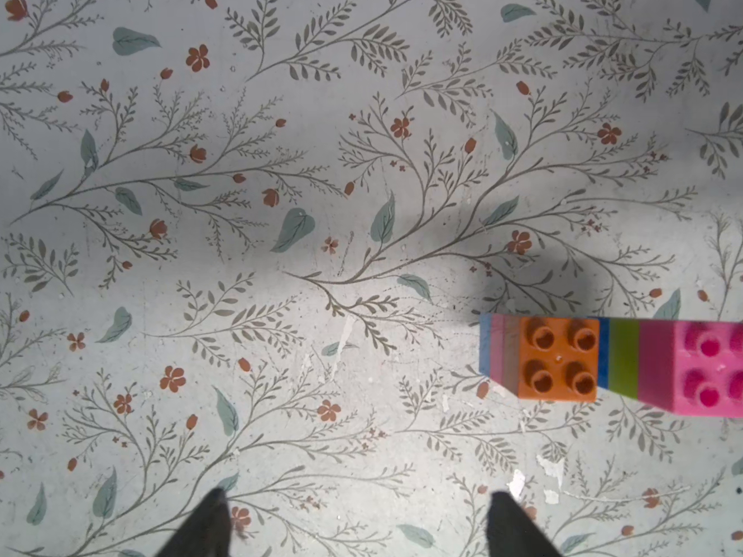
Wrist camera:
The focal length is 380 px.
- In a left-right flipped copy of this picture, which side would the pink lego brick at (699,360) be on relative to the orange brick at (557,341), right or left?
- left
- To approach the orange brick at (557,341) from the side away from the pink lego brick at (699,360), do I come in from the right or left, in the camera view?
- left
